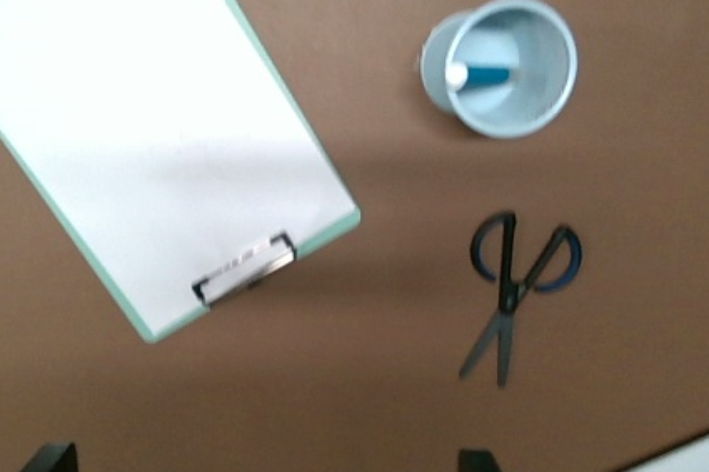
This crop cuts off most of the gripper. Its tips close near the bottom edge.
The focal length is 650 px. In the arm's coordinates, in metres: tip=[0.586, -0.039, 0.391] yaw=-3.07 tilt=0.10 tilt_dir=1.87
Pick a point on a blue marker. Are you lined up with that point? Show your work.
Blue marker: pixel (489, 77)
Where the gripper would land: (287, 200)
Offset right in the picture ≈ 0.159 m
Offset up in the picture ≈ 0.100 m
Picture right, in the arm's axes = (cos(yaw), sin(yaw)) = (cos(-3.07), sin(-3.07)) = (-0.997, -0.072)
Picture up, in the arm's axes = (-sin(yaw), cos(yaw)) = (0.072, -0.997)
Move = offset right * picture right + offset up * picture up = 0.159 * (-0.997, -0.072) + 0.100 * (0.072, -0.997) = (-0.151, -0.111) m
Target = tip + move = (0.586, -0.039) + (-0.151, -0.111) = (0.435, -0.150) m
Length of the move = sqrt((-0.151)^2 + (-0.111)^2) = 0.187 m
Lined up (within 0.02 m)? 0.187 >= 0.02, so no
